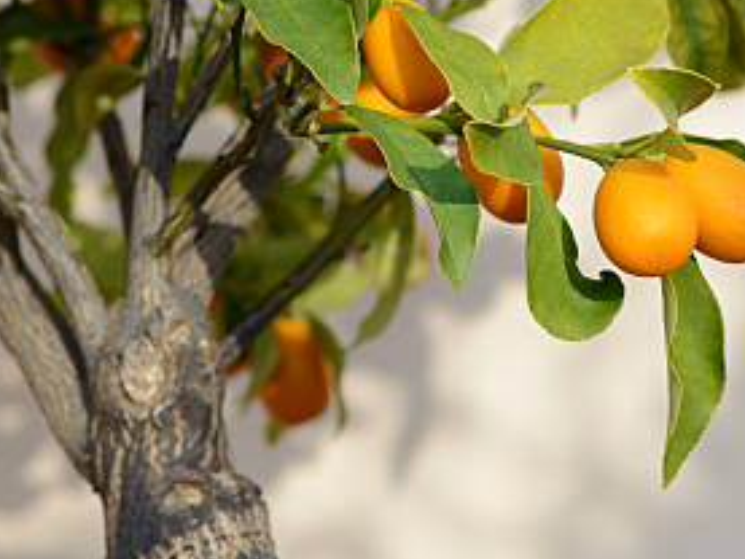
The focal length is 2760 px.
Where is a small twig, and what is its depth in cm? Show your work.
Location: (305, 272)
Endpoints: (219, 364), (391, 184)
Apparent span = √((391 - 219)² + (364 - 184)²) = 249 px
Physical span ≈ 6.8 cm
Distance from the camera = focal length · physical span / apparent span = 2760 · 6.8 / 249 = 75.4 cm
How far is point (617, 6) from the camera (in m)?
0.612
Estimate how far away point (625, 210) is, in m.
0.585
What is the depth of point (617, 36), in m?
0.612
